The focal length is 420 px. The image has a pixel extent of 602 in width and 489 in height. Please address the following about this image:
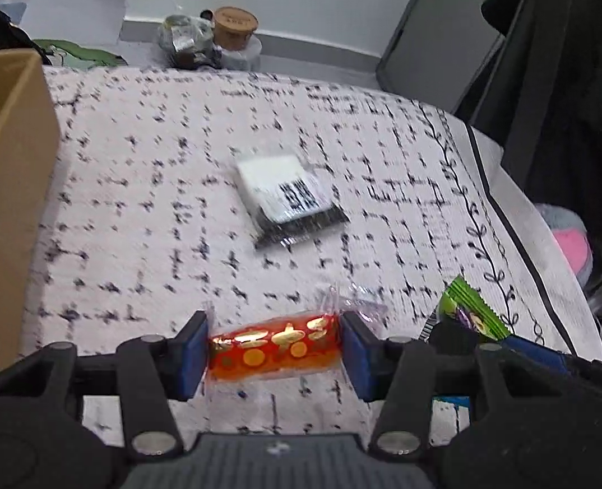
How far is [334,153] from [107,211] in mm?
194

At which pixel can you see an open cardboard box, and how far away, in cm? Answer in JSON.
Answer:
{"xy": [1, 206], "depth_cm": 16.6}

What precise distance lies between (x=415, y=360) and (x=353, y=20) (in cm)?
142.0

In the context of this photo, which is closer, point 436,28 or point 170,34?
point 170,34

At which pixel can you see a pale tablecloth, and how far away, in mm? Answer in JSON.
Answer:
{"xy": [147, 195], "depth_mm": 281}

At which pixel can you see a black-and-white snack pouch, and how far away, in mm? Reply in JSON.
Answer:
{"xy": [290, 198], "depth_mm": 277}

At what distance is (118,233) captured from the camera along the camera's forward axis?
25.8 centimetres

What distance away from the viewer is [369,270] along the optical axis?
0.29 meters

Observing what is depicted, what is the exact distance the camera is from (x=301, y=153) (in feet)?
1.09

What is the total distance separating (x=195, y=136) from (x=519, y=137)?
0.969ft

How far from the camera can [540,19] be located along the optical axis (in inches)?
11.97

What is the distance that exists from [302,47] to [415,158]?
1104 millimetres

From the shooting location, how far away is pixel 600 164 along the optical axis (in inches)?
12.46

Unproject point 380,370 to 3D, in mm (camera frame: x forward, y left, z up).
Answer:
(103, -21, -33)

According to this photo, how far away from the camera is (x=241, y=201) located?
298mm

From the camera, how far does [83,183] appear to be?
27.2 centimetres

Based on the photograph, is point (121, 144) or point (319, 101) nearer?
point (121, 144)

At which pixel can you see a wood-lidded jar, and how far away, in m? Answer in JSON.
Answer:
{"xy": [235, 27], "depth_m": 1.065}

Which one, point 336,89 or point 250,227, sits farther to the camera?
point 336,89

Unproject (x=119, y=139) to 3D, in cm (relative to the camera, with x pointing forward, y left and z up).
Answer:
(30.2, 14.3, 8.2)

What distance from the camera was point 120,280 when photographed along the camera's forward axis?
24.1cm
